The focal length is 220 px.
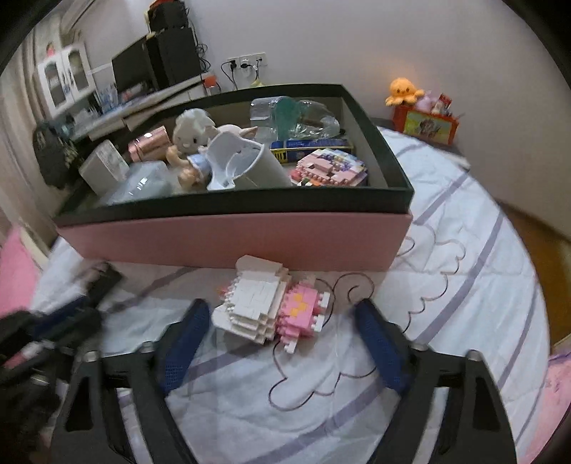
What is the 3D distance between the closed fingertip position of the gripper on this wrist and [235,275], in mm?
35

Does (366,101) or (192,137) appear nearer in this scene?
(192,137)

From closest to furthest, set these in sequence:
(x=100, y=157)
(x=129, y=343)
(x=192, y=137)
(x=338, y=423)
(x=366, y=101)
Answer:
1. (x=338, y=423)
2. (x=129, y=343)
3. (x=100, y=157)
4. (x=192, y=137)
5. (x=366, y=101)

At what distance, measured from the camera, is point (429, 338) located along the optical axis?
0.092 meters

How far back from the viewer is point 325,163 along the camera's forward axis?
146mm

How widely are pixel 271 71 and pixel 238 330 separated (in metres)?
1.369

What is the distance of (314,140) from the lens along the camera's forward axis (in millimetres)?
193

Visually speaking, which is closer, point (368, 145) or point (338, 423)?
point (338, 423)

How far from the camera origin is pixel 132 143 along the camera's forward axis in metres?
0.204

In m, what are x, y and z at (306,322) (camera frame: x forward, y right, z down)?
(0.094, 0.011, 0.034)

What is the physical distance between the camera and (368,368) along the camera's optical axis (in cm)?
9.0

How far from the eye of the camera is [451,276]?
0.112 metres

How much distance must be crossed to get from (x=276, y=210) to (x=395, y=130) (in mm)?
1154

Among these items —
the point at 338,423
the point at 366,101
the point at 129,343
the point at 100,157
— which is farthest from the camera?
the point at 366,101

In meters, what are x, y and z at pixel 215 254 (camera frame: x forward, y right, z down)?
(0.125, -0.038, 0.006)

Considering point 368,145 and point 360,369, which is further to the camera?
point 368,145

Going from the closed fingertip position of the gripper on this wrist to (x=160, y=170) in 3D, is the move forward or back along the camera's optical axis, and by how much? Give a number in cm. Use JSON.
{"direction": "forward", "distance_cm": 4.3}

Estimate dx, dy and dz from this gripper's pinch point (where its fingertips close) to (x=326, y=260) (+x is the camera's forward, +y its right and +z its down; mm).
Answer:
(-10, 24, -28)

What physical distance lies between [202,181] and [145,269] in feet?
0.289

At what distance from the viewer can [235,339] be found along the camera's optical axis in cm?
10.9

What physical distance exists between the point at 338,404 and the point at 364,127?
185 mm

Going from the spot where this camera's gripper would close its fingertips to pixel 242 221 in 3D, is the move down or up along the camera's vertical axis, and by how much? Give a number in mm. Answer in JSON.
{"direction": "up", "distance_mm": 47}

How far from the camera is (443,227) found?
0.135 m

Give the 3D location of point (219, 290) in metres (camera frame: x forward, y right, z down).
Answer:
(0.128, -0.037, 0.028)

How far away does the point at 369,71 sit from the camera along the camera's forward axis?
82.6cm

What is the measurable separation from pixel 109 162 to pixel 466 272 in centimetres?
30.5

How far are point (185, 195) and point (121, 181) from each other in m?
0.138
